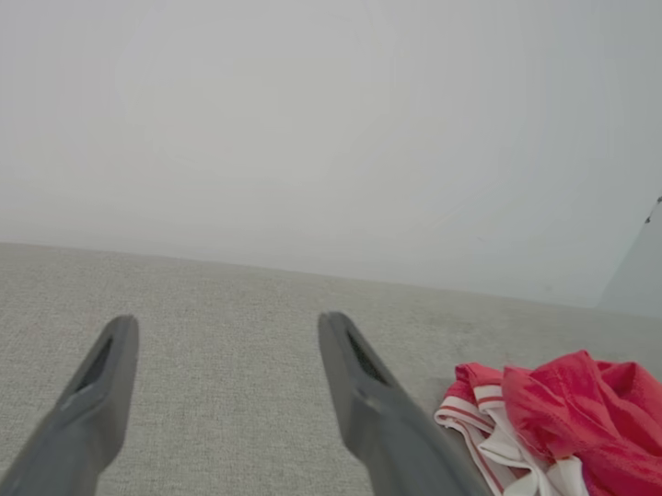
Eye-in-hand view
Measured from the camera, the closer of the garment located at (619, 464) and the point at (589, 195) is the garment located at (619, 464).
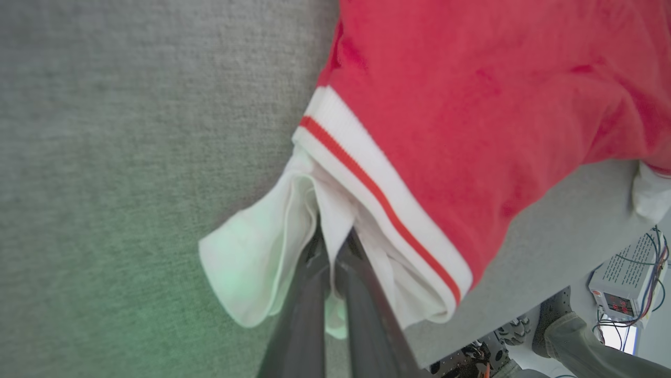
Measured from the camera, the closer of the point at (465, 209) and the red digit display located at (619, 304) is the point at (465, 209).
